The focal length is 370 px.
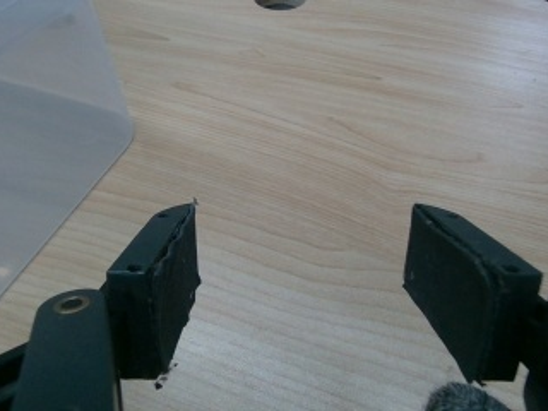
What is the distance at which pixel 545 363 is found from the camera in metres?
0.064

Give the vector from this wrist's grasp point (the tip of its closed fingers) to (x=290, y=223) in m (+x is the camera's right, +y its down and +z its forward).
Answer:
(0.001, 0.003, 0.086)

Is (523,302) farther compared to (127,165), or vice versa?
(127,165)

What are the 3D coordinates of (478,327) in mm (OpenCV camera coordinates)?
(40, 24, 73)

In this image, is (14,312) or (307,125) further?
(307,125)

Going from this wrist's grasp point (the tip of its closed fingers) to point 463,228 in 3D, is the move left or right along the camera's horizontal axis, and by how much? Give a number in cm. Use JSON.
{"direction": "right", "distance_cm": 3.6}

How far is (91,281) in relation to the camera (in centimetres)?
17.7

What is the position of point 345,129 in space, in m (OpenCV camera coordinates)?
(0.046, -0.050, 0.243)

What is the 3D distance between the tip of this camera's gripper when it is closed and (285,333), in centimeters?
7.1

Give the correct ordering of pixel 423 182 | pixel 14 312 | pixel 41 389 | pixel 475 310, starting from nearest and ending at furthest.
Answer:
pixel 41 389
pixel 475 310
pixel 14 312
pixel 423 182

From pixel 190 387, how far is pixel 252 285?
2.01 inches

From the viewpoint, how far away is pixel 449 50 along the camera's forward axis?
300mm

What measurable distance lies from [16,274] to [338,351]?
157 millimetres

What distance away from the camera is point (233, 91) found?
0.267 m

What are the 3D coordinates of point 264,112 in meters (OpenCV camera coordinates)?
(-0.006, -0.063, 0.253)

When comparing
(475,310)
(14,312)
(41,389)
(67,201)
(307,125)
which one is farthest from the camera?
(307,125)

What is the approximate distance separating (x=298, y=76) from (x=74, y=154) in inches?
6.51

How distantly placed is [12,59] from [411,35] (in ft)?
0.953

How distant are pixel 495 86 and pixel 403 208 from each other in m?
0.143

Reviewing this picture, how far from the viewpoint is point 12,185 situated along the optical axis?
16.4 centimetres

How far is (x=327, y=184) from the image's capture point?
21.5 cm

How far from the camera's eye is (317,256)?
187mm

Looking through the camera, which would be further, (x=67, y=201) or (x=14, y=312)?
(x=67, y=201)

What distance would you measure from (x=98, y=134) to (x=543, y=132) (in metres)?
0.276

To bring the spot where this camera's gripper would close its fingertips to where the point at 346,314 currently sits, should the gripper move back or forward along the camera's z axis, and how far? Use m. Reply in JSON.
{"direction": "forward", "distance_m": 0.057}

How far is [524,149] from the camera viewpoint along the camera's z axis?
0.232 meters

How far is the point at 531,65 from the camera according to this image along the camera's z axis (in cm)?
28.7
